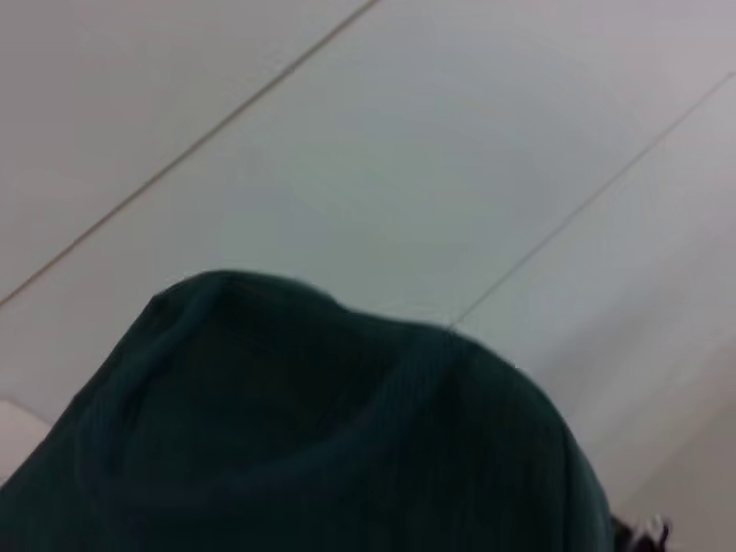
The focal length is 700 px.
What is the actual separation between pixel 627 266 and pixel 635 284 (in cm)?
5.8

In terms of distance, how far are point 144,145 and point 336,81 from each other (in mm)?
133

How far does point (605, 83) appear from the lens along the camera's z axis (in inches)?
25.00

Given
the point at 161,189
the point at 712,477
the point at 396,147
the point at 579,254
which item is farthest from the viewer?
the point at 712,477

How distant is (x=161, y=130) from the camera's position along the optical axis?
0.422 metres

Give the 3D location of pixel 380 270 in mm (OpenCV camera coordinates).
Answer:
(17, -7, 613)

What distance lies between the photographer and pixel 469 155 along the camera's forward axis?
1.934 ft

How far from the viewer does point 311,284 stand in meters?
0.574

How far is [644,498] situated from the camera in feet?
5.181

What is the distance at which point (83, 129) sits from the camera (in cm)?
39.6

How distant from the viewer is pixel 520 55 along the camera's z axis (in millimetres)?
551

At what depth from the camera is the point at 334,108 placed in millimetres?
481

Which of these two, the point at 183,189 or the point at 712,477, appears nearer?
the point at 183,189

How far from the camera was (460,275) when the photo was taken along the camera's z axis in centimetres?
68.7

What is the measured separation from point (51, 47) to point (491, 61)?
1.035 ft

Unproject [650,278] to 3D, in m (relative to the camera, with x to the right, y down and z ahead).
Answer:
(0.385, 0.000, 0.938)

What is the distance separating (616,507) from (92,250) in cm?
144.3

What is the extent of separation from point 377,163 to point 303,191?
0.065m

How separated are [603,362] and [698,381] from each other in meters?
0.456

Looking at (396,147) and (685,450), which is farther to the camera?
(685,450)

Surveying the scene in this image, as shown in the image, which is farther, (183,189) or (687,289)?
(687,289)

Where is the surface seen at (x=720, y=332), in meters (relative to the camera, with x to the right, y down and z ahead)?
(0.638, 0.096, 1.255)

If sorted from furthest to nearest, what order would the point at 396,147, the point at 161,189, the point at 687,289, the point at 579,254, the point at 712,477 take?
the point at 712,477
the point at 687,289
the point at 579,254
the point at 396,147
the point at 161,189
